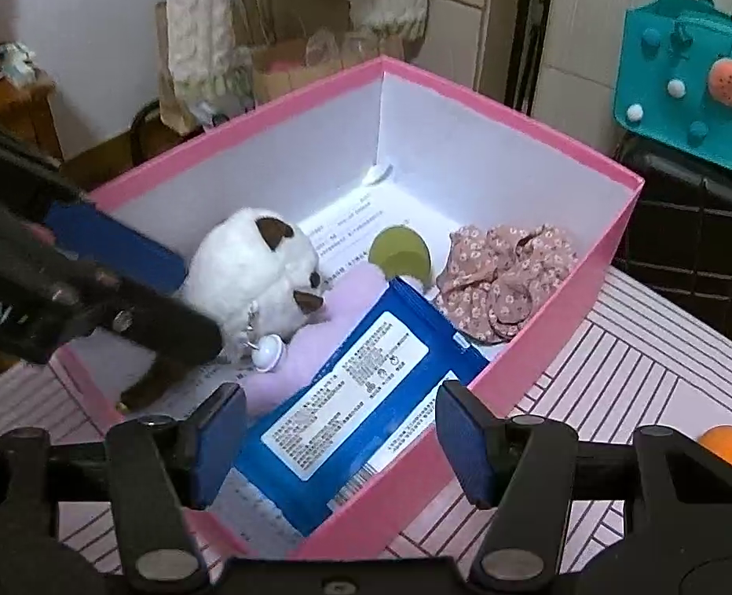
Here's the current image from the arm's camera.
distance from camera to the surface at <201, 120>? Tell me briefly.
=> Looks like 131.5 cm.
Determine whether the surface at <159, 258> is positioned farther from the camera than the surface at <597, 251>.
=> No
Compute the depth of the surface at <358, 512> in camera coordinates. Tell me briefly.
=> 18.7 cm.
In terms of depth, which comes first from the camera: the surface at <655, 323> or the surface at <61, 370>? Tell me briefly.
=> It looks like the surface at <61, 370> is nearer.
